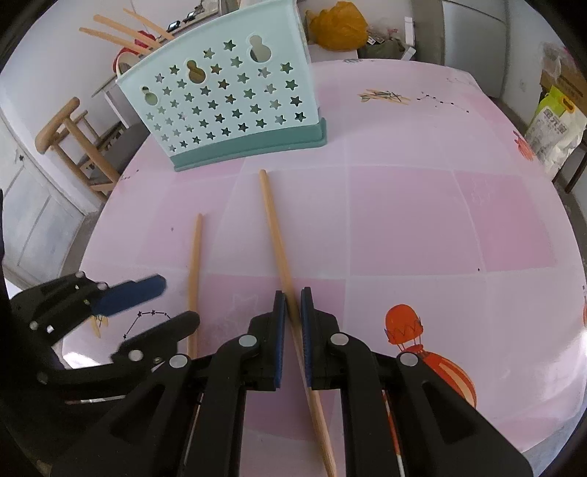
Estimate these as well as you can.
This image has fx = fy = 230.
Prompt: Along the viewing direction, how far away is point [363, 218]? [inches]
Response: 5.8 in

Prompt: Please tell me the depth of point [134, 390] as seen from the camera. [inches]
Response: 1.9 in

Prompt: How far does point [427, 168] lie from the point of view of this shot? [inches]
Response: 6.2 in

